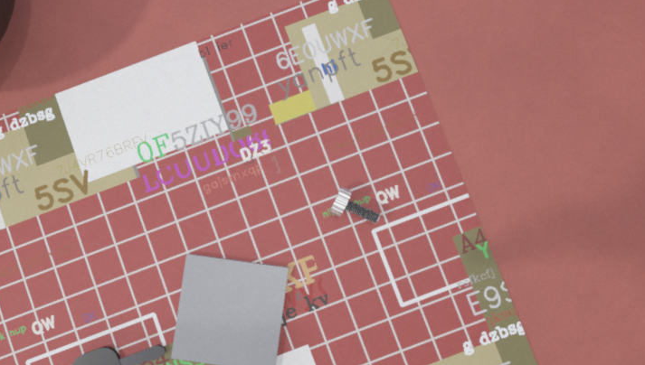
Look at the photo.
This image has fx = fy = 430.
Q: Depth to the tile at (230, 313), please.
A: Around 21.9 cm.
Q: does the bolt at (352, 207) exceed 13 cm in distance from the camera
Write 1 for yes and 0 for no.
A: 1
Q: Please report the distance between the lens and the surface at (228, 333).
A: Around 21.8 cm.
Q: The surface at (144, 268) is how far from the camera?
A: Around 22.4 cm.
Q: What distance separates the surface at (84, 180) from the camera?
A: Around 22.7 cm.
Q: How far back from the lens is the surface at (431, 302)?
A: Around 22.6 cm.
Q: Can you tell how far the surface at (194, 97) is from the camera?
A: Around 23.2 cm.
